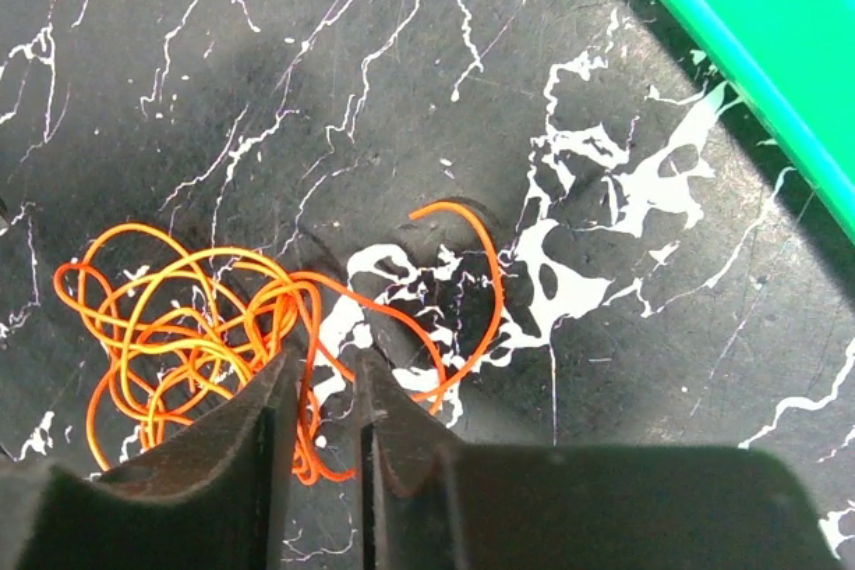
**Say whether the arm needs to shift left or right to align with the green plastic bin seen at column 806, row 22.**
right

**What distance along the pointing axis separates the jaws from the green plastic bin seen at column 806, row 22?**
approximately 1.3 centimetres

